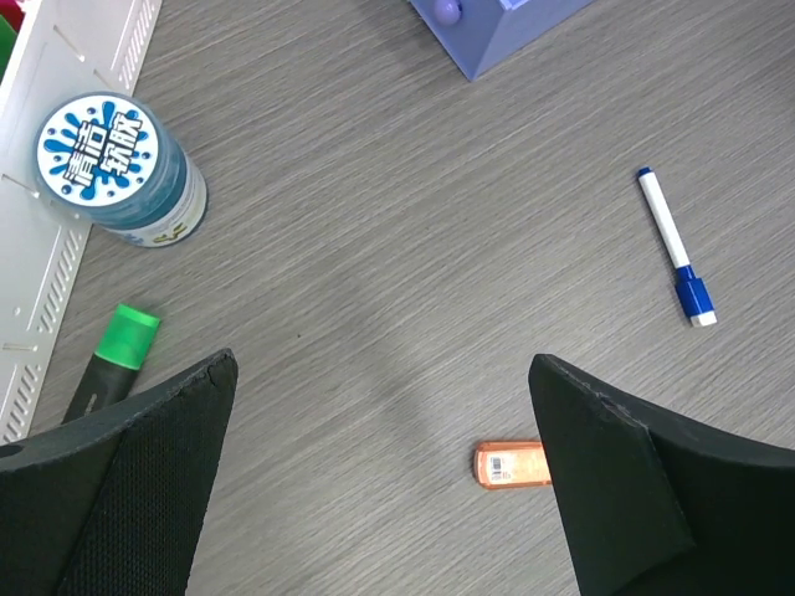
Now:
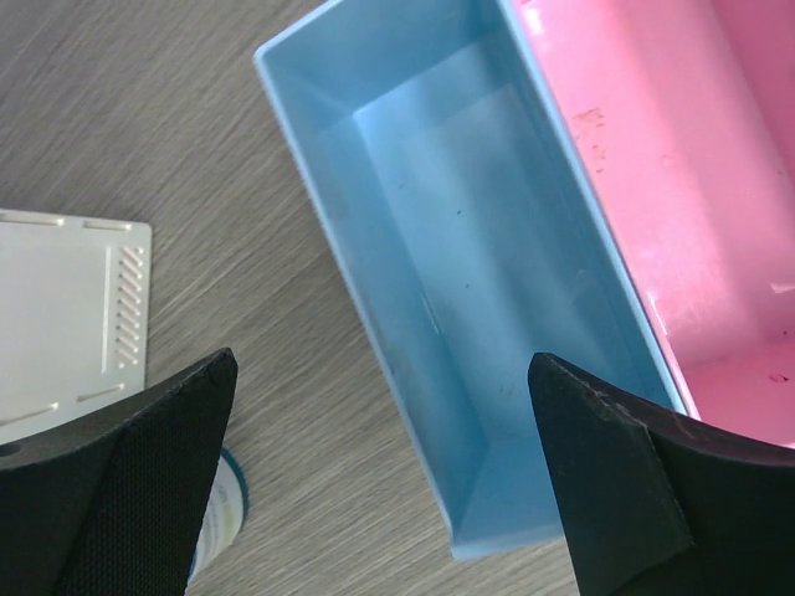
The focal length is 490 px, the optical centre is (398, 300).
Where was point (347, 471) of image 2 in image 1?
[297, 181]
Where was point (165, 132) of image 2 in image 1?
out of view
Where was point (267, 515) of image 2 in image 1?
[223, 216]
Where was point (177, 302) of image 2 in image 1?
[173, 55]
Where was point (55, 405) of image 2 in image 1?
[82, 58]
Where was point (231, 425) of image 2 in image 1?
[204, 146]
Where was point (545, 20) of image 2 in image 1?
out of view
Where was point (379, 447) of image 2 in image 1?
[325, 165]
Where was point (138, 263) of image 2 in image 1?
[149, 16]
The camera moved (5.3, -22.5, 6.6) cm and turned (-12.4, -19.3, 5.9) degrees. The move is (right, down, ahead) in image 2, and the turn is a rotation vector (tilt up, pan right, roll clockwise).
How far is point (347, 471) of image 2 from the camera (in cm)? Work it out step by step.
In image 1: (297, 181)
Lens distortion: small
With the camera's turn undone = (297, 181) rotated by (12.4, 19.3, -5.9) degrees = (445, 66)
Shift in y = 66 − 471 = -405 px
Pixels from centre = 66 − 300 = -234 px
Depth = (focal length × move down − pixels from centre × move ahead) / shift = (490 × (-22.5) − (-234) × 6.6) / (-405) = (-11025 − (-1544.4)) / (-405) = -9480.6 / (-405) = 23.4 cm
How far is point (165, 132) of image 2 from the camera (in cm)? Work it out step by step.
In image 1: out of view, so can't triangulate
Estimated depth ≈ 24.5 cm
